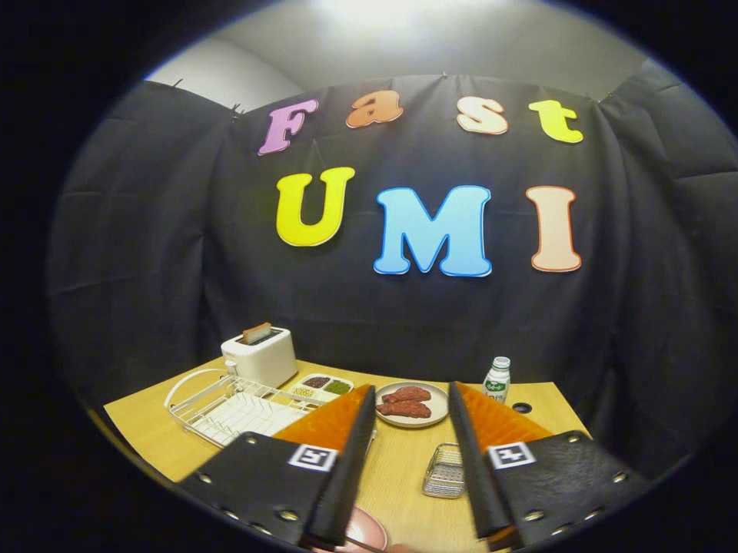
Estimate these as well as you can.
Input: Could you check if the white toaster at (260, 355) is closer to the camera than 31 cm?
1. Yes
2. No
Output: 2
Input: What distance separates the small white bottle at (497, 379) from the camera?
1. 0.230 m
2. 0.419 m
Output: 2
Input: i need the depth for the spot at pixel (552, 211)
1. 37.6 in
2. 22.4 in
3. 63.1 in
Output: 2
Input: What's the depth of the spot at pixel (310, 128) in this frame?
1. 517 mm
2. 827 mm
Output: 2
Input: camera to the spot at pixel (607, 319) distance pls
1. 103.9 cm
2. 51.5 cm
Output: 2
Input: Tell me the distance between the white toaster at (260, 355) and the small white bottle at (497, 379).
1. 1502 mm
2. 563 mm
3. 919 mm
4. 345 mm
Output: 2
